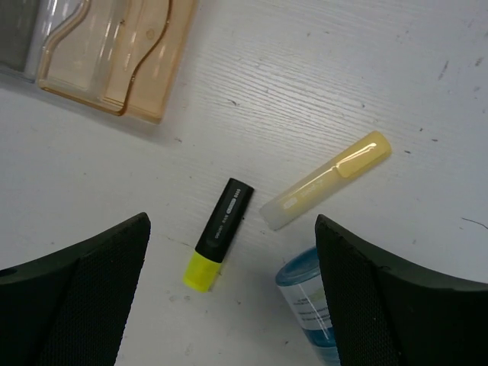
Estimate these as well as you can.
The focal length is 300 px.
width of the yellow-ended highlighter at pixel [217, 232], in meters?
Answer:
0.026 m.
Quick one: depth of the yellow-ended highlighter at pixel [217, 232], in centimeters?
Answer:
26.1 cm.
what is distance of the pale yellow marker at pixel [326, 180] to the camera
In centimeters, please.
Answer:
24.5 cm.
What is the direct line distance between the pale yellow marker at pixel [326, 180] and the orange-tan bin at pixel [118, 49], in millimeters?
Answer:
231 mm.
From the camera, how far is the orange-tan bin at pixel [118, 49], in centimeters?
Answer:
28.6 cm.
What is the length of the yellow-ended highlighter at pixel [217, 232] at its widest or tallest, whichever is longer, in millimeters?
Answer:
105 mm.
